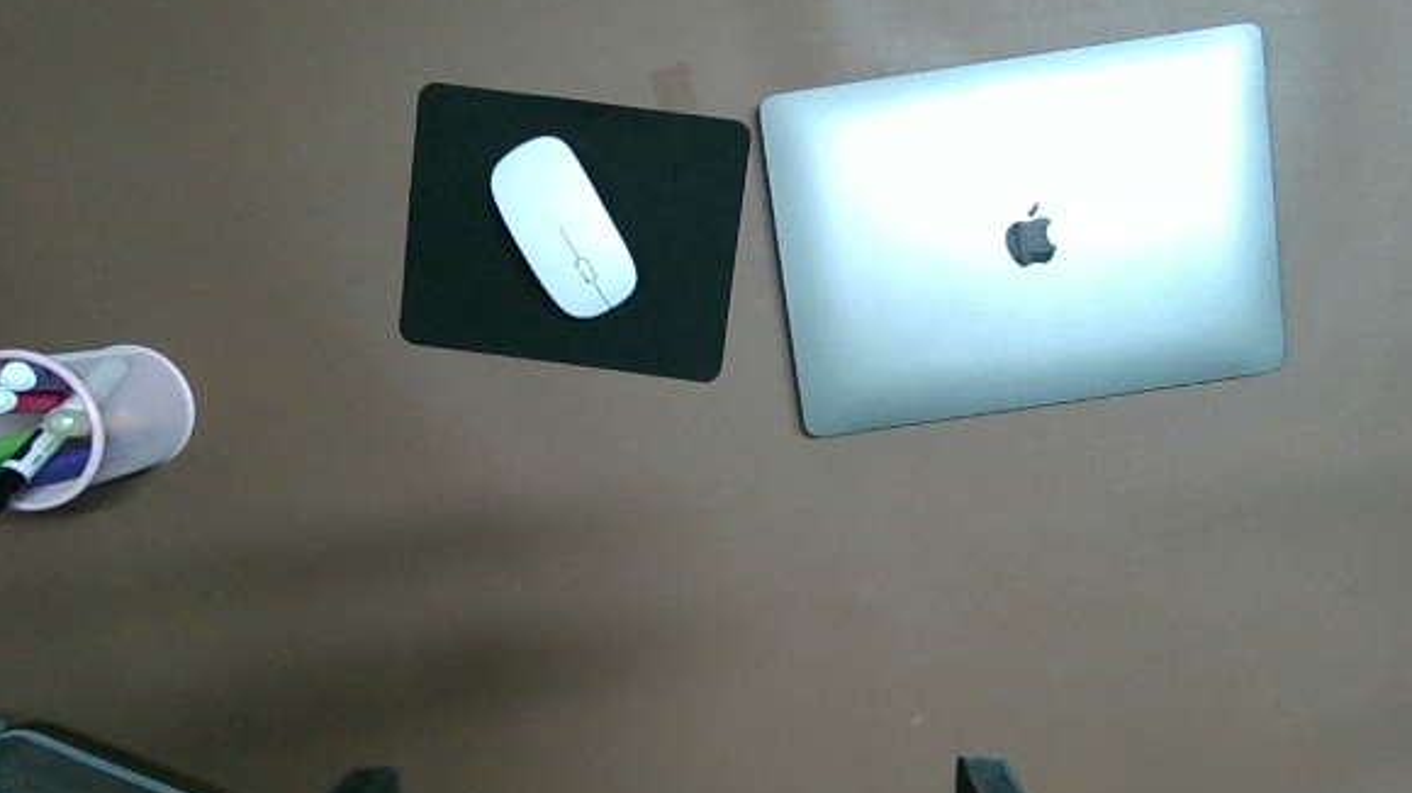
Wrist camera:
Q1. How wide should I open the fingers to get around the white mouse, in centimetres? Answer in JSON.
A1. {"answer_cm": 5.6}

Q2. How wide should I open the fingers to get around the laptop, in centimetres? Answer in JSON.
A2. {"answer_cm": 21.1}

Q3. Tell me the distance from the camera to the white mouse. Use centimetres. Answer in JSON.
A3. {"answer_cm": 57.0}

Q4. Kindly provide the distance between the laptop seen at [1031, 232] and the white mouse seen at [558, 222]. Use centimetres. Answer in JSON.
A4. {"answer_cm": 28.8}

